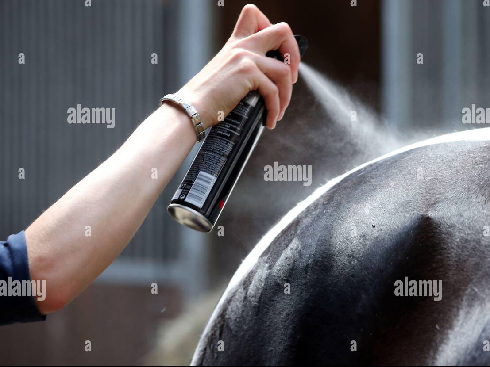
Q: From the viewpoint of this shot, is the point at (6, 280) under 150 cm away? Return a boolean.
A: True
Q: What's the range from the camera to the black aerosol spray can? (Unit: cm)
A: 92.4
Q: What's the distance to the silver wristwatch from the camera position? (Unit: cm)
A: 88.0
Q: What's the distance from my viewpoint to the point at (68, 279)? (Unit: cm)
A: 82.1
Q: Checking: how far is the point at (438, 210) from my camera right now? (Unit: cm)
A: 93.8
Q: Does the point at (203, 205) fall at a range of less than 50 cm from the camera? Return a boolean.
A: False
Q: Please give distance of the silver wristwatch at (189, 112) from the black aerosol spray can at (221, 161). (Unit: cm)
A: 6.8
Q: How far does the point at (203, 205) sit from the point at (68, 279)? (Unit: cm)
A: 15.1
